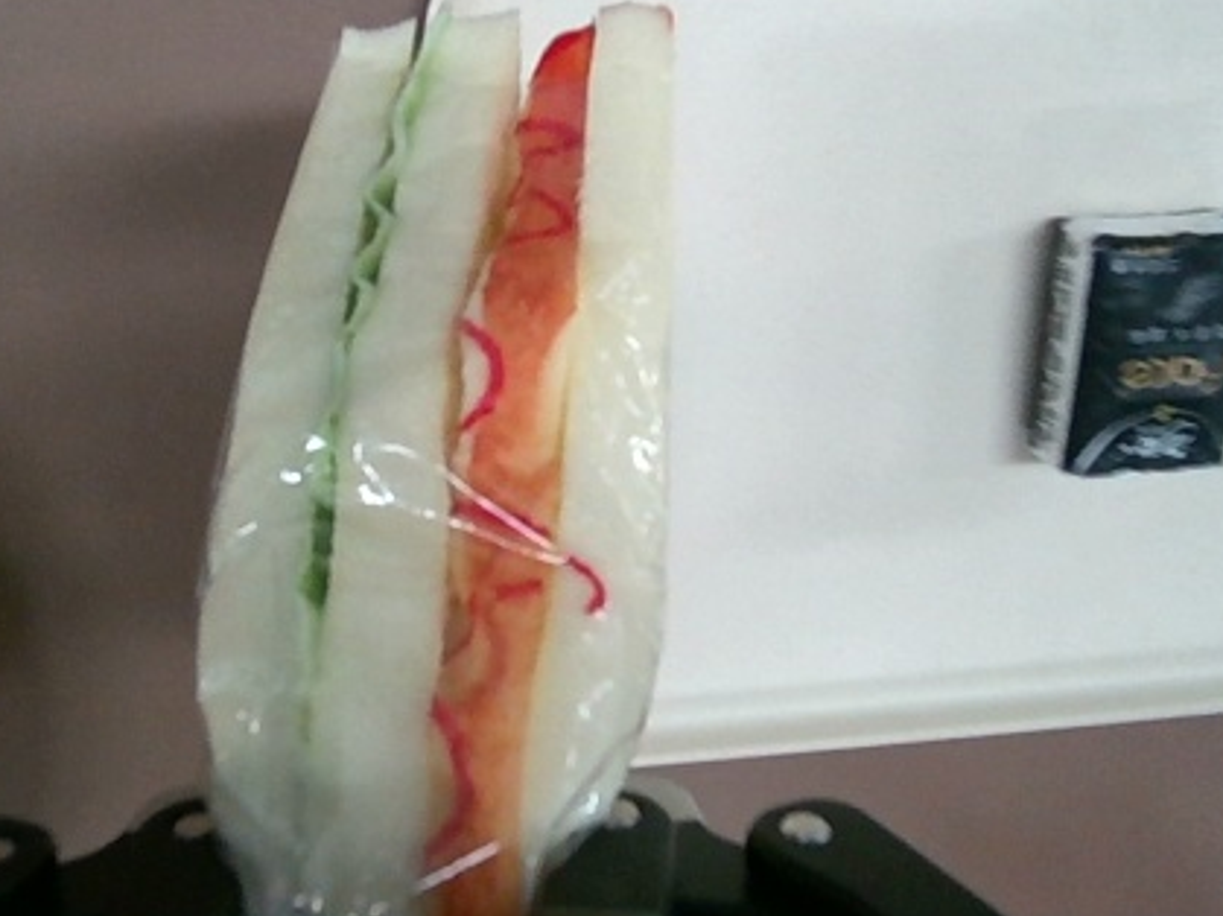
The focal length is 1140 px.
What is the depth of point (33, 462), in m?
0.34
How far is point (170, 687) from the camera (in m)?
0.36
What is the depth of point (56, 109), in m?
0.30
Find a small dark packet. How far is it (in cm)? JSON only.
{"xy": [1154, 299], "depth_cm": 32.0}
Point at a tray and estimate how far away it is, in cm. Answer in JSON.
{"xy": [920, 77], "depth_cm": 31.8}
